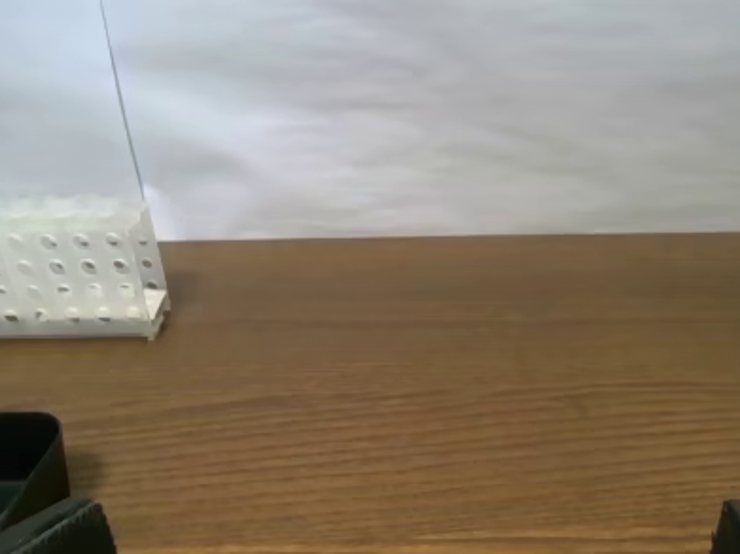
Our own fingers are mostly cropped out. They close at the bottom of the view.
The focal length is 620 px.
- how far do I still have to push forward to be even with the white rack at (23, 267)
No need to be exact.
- 30cm.
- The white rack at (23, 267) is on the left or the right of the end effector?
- Left.
